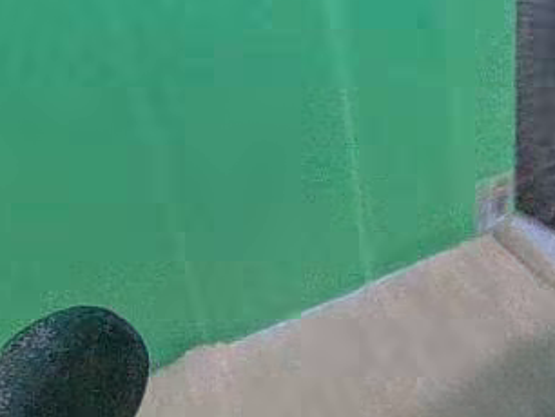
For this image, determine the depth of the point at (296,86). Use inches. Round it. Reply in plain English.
The estimated depth of the point at (296,86) from the camera is 12 inches.

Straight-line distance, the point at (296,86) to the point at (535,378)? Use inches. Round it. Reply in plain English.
Measured in 3D, the distance from the point at (296,86) to the point at (535,378) is 6 inches.

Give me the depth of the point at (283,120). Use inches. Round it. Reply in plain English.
The camera is separated from the point at (283,120) by 12 inches.

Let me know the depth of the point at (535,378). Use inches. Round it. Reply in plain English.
The distance between the lens and the point at (535,378) is 11 inches.

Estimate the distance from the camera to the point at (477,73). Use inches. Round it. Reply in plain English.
From the lens, the point at (477,73) is about 13 inches away.

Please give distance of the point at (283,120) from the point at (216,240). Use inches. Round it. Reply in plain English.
The Euclidean distance from the point at (283,120) to the point at (216,240) measures 2 inches.

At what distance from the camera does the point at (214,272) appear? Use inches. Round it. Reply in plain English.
The camera sees the point at (214,272) at a depth of 12 inches.

